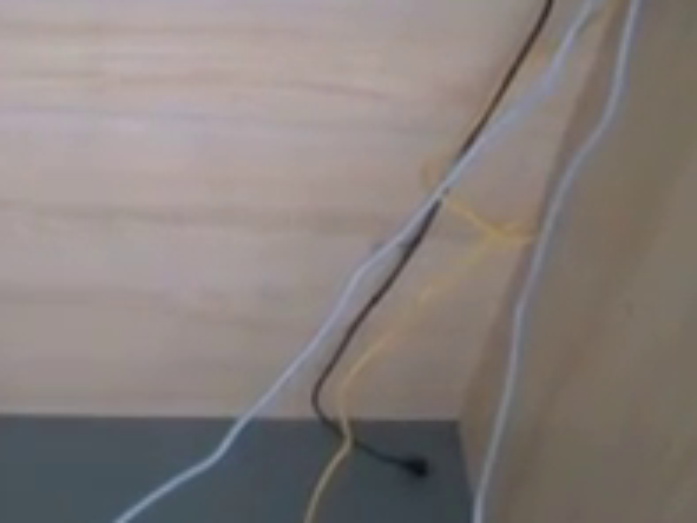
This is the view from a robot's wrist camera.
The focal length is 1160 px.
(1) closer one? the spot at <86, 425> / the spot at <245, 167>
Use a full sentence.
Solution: Out of the spot at <86, 425> and the spot at <245, 167>, closest to the camera is the spot at <245, 167>.
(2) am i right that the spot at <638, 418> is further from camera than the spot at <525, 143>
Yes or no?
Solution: No
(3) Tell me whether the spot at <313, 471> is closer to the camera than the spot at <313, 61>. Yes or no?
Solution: No
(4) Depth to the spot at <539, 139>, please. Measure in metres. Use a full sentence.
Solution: From where the picture was taken, the spot at <539, 139> is about 1.080 m away.
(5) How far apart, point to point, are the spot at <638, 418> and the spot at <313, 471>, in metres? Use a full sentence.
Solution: The distance from the spot at <638, 418> to the spot at <313, 471> is 0.460 m.
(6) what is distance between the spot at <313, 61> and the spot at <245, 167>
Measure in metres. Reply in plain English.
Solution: Straight-line distance, the spot at <313, 61> to the spot at <245, 167>: 0.129 m.
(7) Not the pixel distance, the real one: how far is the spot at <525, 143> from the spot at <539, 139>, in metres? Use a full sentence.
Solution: The Euclidean distance from the spot at <525, 143> to the spot at <539, 139> measures 0.012 m.
